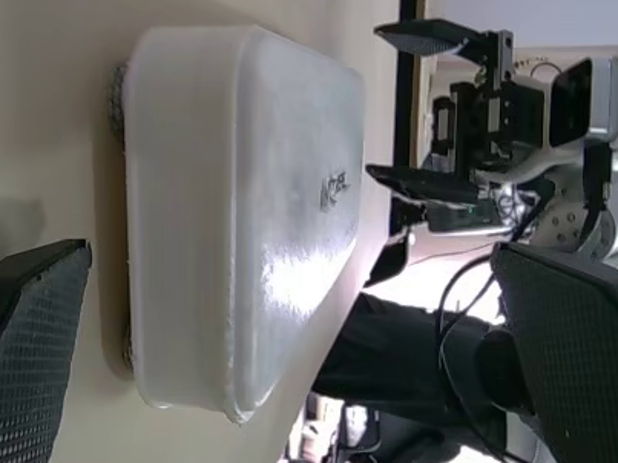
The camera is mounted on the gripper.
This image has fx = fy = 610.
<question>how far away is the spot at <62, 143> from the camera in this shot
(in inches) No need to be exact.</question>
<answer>4 in.</answer>
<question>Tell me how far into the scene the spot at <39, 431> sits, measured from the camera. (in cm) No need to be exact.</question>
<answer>7 cm.</answer>
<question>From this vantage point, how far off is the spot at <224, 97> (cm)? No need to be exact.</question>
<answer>11 cm.</answer>
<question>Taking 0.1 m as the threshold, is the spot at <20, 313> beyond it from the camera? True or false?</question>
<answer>False.</answer>
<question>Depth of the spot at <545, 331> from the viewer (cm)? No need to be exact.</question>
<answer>9 cm.</answer>
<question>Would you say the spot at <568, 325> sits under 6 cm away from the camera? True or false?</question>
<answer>False.</answer>
